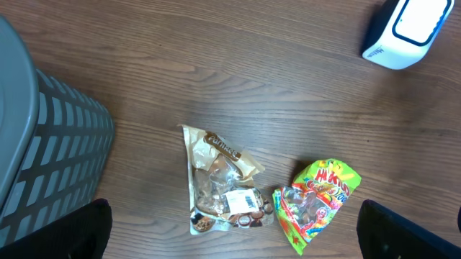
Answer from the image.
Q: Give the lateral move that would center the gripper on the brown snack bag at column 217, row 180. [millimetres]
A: 24 millimetres to the left or so.
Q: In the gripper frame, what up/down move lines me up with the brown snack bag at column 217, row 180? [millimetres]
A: Go 177 millimetres down.
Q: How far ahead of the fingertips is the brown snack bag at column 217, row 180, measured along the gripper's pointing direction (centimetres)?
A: I'd say 24.4 centimetres.
